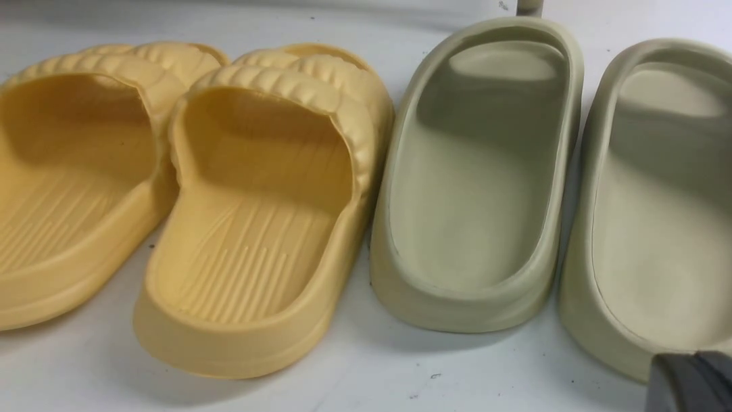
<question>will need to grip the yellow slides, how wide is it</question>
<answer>About 9.3 cm.</answer>
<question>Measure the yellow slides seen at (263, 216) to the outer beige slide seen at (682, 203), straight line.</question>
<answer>About 20.9 cm.</answer>
